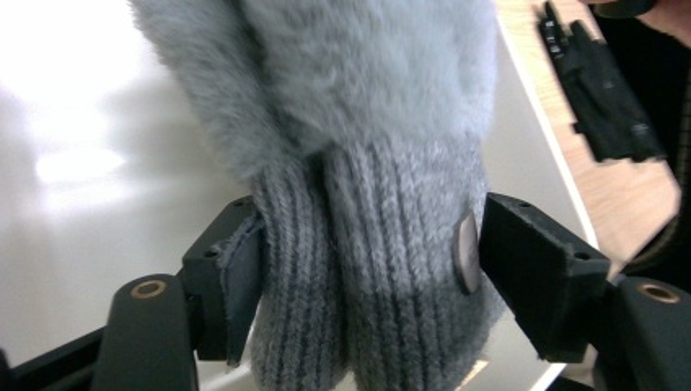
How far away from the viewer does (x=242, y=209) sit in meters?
0.086

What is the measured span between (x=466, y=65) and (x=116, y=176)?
0.146 metres

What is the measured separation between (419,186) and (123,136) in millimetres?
139

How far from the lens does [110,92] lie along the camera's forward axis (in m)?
0.160

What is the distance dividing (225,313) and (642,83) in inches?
31.86

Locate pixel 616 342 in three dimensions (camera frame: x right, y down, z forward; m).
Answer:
(0.048, 0.026, 0.062)

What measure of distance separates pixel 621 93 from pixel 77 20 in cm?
62.0

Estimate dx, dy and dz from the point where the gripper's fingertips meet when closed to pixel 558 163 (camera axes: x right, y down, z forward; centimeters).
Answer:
(8.5, -2.2, 4.4)

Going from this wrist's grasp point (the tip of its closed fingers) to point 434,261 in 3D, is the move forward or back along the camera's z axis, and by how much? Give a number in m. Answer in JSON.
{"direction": "back", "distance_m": 0.037}

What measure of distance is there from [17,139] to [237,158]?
0.379 feet

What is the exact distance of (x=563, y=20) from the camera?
498 mm

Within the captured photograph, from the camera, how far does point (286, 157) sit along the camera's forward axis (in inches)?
3.09

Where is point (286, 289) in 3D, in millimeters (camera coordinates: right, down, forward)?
(-13, 21, 79)

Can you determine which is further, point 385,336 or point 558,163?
point 558,163

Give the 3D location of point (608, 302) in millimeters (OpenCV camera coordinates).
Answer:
(49, 20, 66)

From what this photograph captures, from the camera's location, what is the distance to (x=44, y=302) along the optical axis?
0.425 feet

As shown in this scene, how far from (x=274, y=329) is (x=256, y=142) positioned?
0.152 ft

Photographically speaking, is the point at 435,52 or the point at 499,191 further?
the point at 499,191

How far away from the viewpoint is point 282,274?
0.260 ft

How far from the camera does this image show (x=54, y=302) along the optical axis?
0.131m

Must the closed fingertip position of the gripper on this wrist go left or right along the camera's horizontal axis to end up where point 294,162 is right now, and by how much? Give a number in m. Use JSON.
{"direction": "left", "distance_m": 0.021}

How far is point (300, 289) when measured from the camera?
0.079 metres

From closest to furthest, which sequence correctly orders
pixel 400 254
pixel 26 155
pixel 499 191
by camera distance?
pixel 400 254, pixel 26 155, pixel 499 191

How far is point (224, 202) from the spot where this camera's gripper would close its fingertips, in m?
0.093

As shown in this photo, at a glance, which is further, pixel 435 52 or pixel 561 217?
pixel 561 217

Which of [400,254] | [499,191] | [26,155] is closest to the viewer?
[400,254]

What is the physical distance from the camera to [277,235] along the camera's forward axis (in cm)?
7.9
